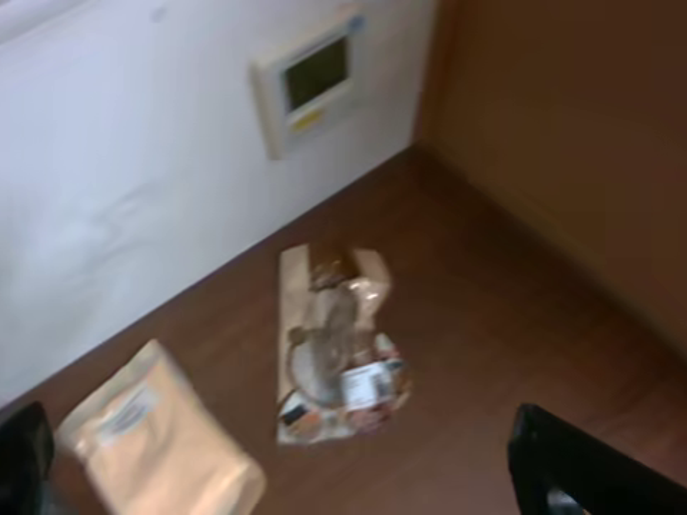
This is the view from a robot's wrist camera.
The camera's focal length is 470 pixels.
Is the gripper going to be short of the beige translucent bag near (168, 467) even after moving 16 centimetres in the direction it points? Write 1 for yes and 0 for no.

1

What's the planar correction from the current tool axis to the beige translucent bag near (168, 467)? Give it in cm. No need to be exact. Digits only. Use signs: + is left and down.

[12, 33]

